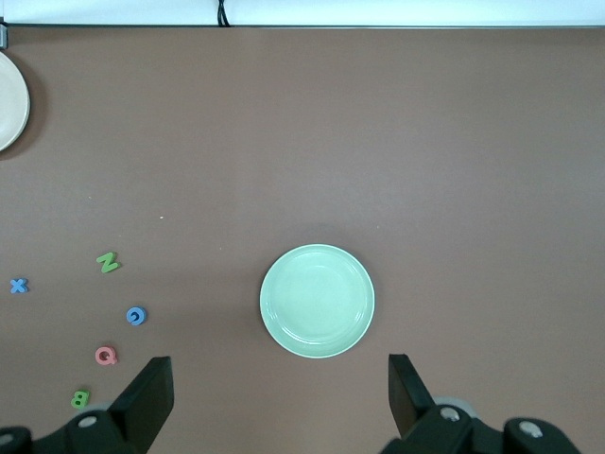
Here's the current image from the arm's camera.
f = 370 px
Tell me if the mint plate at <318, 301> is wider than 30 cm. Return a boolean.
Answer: False
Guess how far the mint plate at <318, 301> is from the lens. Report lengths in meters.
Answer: About 0.649 m.
